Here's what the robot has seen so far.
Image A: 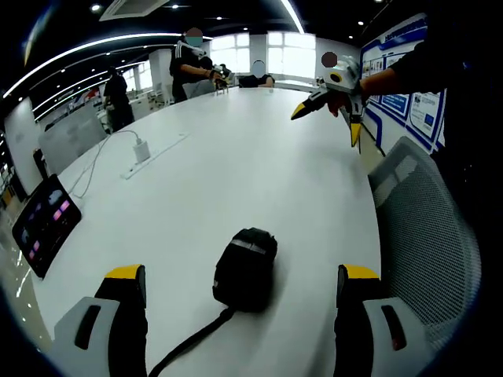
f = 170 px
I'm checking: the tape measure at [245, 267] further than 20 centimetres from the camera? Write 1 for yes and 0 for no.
0

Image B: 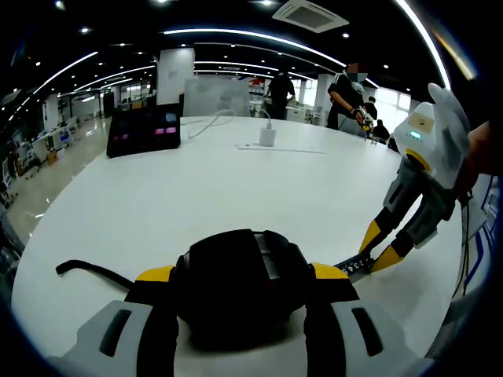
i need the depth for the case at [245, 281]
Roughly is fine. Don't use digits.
Seven centimetres

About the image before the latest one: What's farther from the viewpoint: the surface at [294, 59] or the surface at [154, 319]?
The surface at [294, 59]

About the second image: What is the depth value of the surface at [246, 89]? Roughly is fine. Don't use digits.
One hundred centimetres

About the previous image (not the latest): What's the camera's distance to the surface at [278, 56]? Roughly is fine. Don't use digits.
Four hundred six centimetres

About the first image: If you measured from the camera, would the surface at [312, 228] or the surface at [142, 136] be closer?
The surface at [312, 228]

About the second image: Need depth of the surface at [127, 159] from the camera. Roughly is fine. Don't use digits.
Thirty-five centimetres

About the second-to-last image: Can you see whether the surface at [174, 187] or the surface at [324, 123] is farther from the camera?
The surface at [324, 123]

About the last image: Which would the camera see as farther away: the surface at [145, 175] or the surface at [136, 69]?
The surface at [136, 69]

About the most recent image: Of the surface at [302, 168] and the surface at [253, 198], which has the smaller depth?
The surface at [253, 198]

